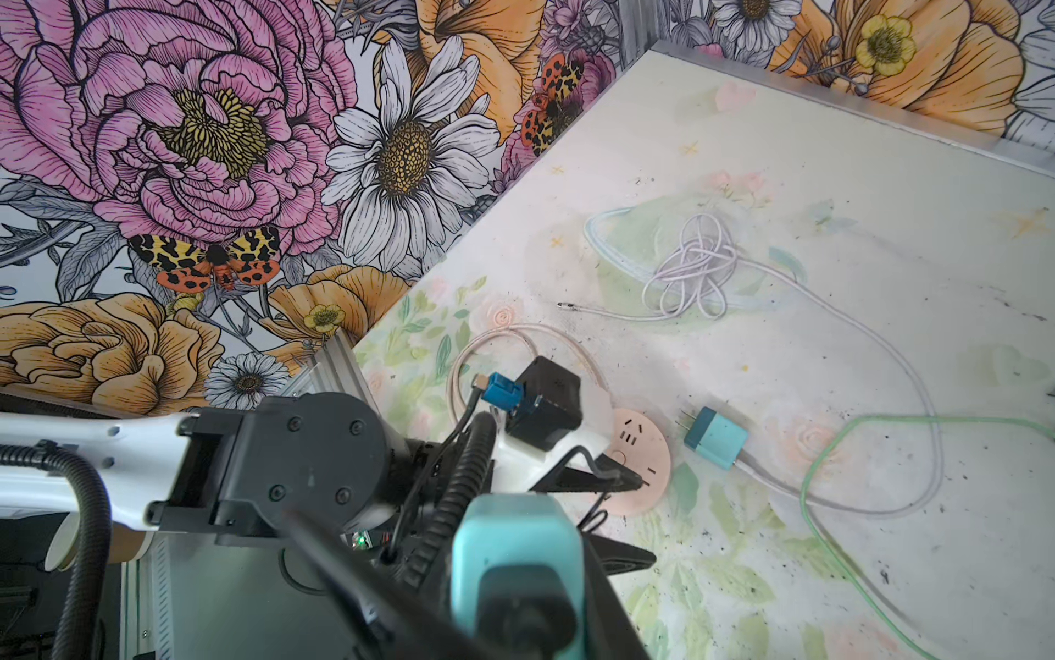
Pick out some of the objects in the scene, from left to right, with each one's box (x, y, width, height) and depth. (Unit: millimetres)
- white charging cable: [446, 323, 161, 99], 519 mm
- white charging cable: [557, 212, 387, 307], 429 mm
- teal power adapter: [684, 407, 64, 63], 357 mm

